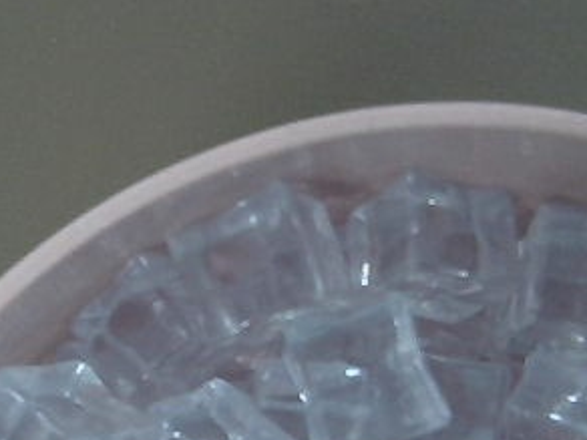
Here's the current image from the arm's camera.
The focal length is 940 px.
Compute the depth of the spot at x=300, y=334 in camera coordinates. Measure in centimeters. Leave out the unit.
16.8

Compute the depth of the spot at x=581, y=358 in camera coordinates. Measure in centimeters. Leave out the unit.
17.7

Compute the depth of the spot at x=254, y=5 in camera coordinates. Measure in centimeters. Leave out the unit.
23.5

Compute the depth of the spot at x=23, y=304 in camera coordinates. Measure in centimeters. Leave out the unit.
14.2

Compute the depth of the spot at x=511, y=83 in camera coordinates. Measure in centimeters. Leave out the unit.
24.3

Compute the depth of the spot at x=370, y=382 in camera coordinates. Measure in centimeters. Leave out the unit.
17.1

